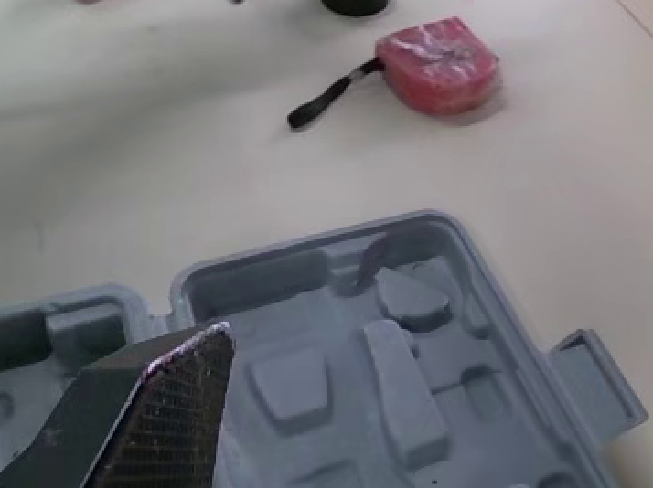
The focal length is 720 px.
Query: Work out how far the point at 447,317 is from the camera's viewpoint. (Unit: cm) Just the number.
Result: 27.5
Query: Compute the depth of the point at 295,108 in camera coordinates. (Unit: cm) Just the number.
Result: 36.9
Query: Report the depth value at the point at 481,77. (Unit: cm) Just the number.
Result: 36.6
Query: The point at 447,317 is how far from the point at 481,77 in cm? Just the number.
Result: 14.9
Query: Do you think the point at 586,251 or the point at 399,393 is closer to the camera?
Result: point at 399,393
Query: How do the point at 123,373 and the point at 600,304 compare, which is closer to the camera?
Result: point at 123,373
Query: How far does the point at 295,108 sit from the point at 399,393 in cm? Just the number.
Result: 17.4
